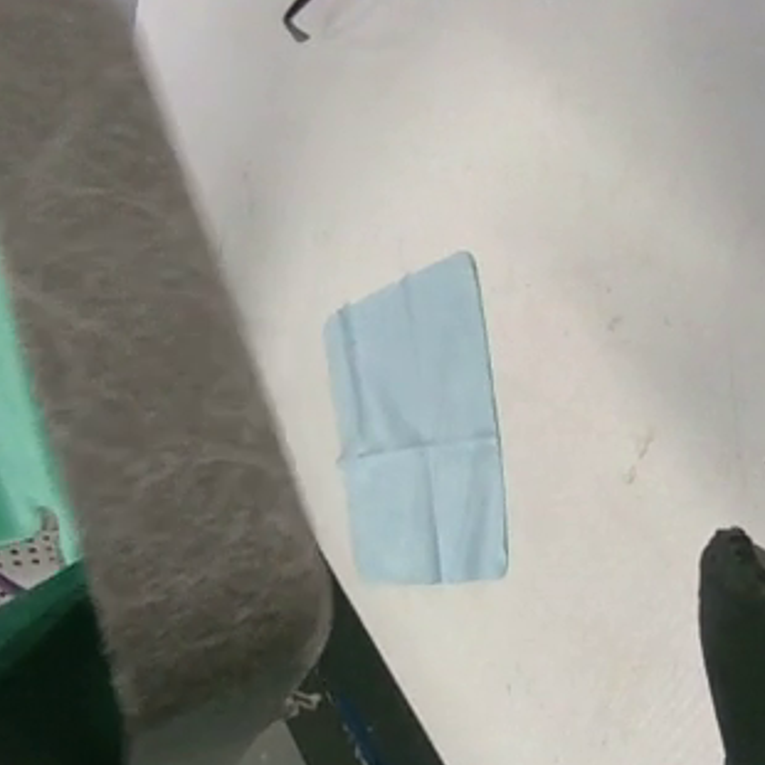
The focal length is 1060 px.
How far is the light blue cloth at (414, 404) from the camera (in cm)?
46.8
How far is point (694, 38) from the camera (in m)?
0.32
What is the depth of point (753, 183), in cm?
30.4
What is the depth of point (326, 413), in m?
0.54
